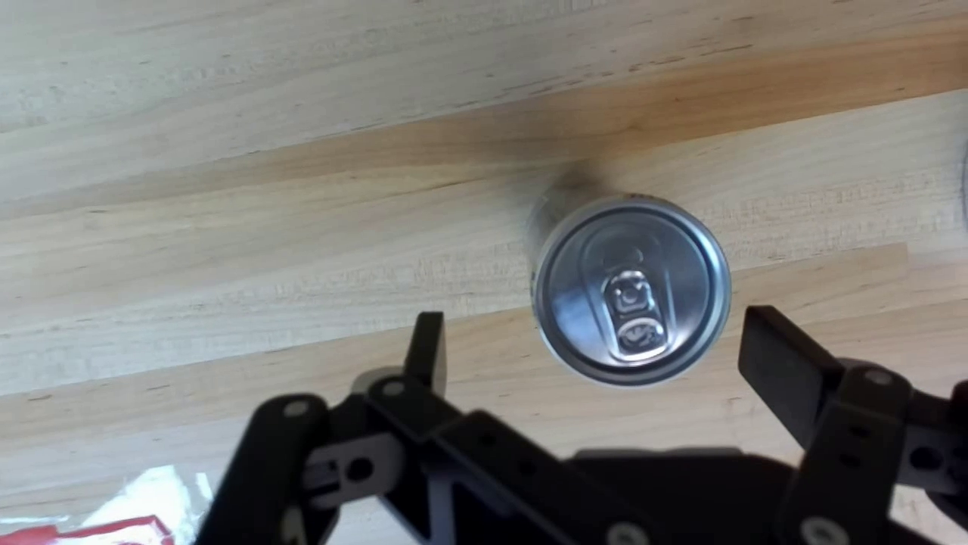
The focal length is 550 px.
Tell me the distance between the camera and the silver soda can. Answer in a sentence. The estimated depth of the silver soda can from the camera is 0.15 m.
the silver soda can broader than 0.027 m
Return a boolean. True
